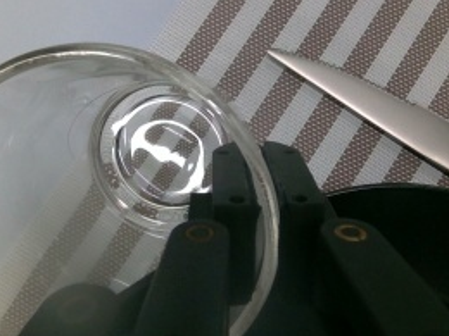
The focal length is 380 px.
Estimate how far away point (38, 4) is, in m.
0.18
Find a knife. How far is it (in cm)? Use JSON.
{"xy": [406, 128], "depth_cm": 17.7}
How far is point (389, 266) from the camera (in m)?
0.06
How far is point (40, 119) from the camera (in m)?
0.18
